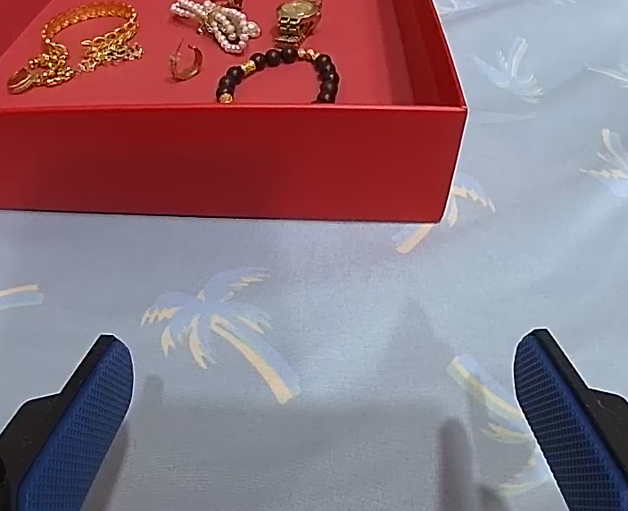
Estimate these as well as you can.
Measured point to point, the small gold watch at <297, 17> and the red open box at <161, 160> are 5.4 inches apart.
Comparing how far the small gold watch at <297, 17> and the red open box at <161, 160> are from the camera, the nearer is the red open box.
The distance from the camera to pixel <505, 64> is 10.5 inches.
